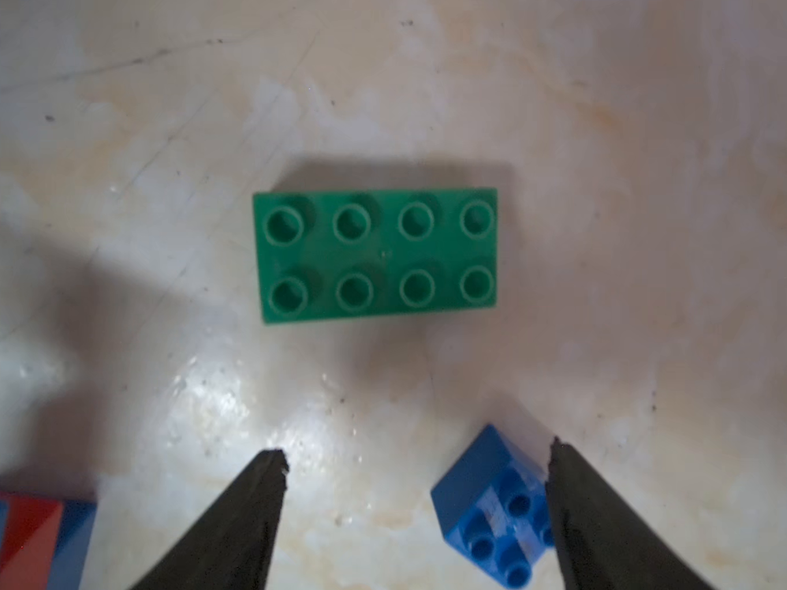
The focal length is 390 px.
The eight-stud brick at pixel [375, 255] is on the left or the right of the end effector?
left
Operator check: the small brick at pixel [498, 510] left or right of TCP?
right
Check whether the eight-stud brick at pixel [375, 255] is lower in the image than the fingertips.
no
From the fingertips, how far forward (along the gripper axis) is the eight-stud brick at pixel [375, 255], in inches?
1.2 in
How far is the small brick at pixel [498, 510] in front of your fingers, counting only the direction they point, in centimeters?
1.2 cm
